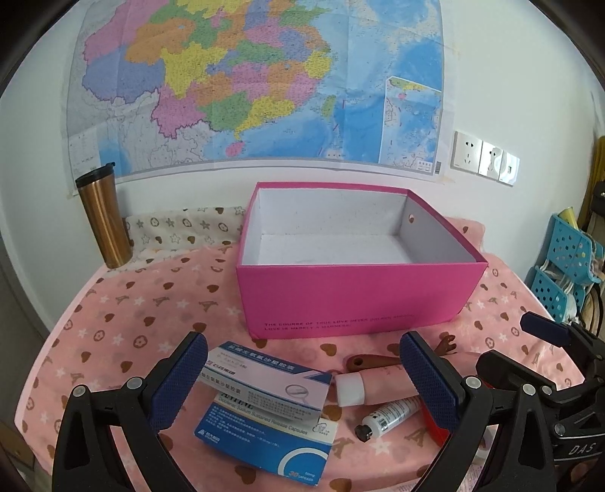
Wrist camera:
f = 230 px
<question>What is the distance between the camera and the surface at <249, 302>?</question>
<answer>Estimated at 21.0 centimetres.</answer>
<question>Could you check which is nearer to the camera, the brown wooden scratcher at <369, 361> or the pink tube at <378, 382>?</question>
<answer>Looks like the pink tube.</answer>
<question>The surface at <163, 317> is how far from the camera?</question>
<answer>I'd say 25.8 centimetres.</answer>
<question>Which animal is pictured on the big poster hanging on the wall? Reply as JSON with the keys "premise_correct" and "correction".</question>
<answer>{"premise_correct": false, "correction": "The poster shows a colourful map, not an animal."}</answer>
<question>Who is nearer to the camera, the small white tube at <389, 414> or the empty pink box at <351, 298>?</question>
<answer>Going with the small white tube.</answer>
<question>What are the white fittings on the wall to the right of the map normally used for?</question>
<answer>Plugging in electrical devices</answer>
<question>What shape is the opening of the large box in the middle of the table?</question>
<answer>The opening is roughly rectangular.</answer>
